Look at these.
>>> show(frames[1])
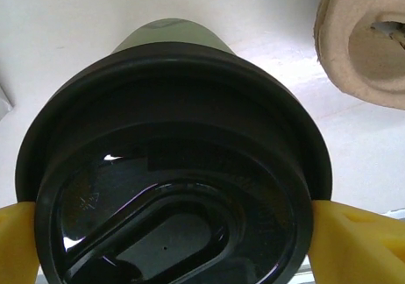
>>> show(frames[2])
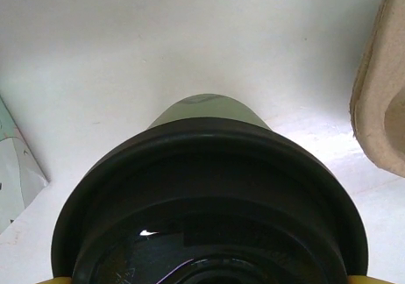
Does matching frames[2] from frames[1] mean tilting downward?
No.
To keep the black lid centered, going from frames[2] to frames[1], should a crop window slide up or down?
Up.
